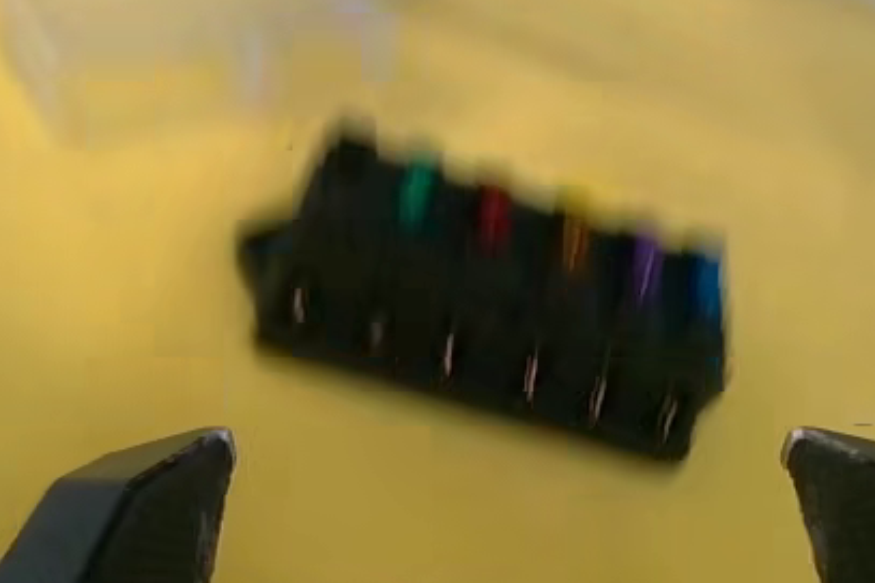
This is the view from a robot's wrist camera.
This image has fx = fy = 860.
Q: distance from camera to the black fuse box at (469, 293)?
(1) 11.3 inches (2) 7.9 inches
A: 2
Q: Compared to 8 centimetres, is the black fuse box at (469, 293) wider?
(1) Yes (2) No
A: 2
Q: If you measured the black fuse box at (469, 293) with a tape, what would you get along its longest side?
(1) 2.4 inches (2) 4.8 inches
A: 2
